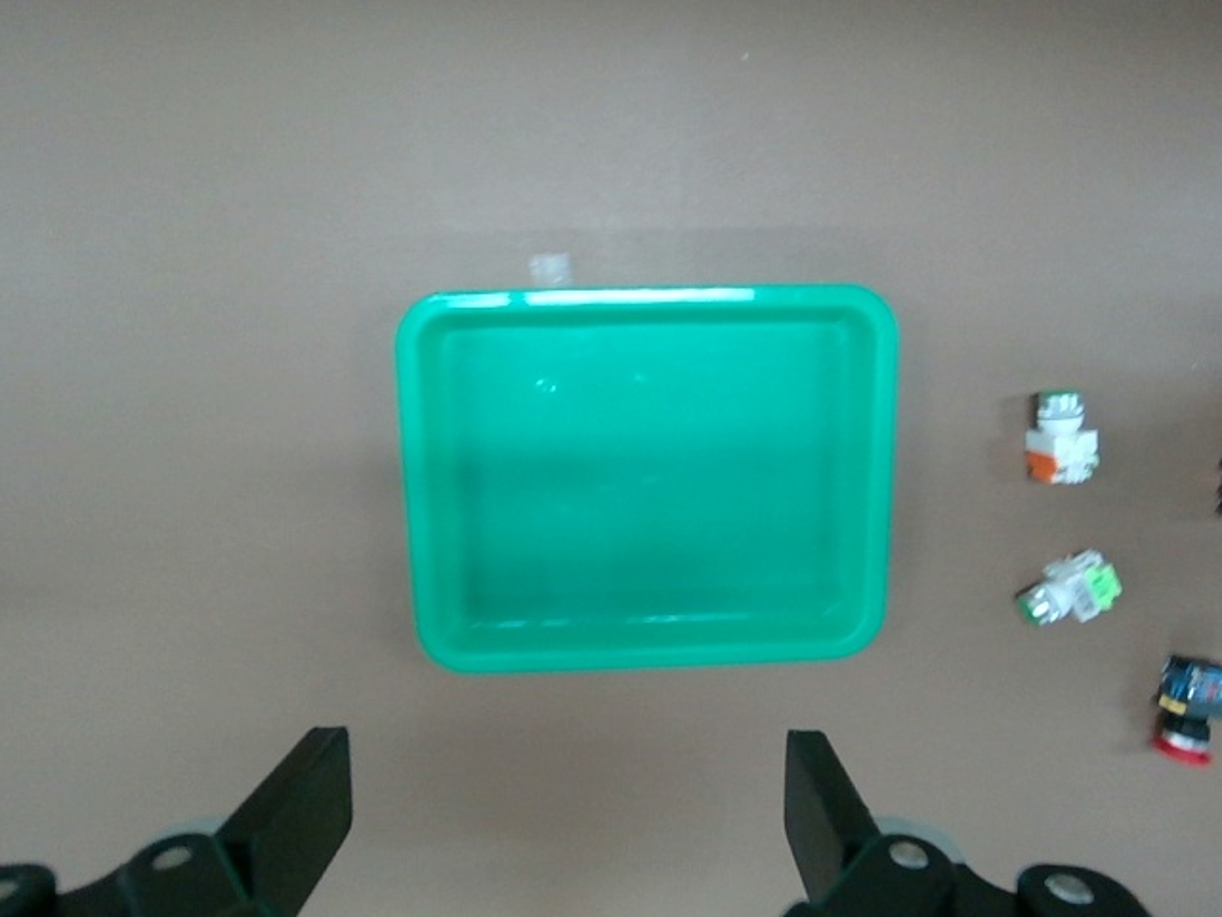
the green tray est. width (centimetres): 33
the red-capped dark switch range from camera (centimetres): 56
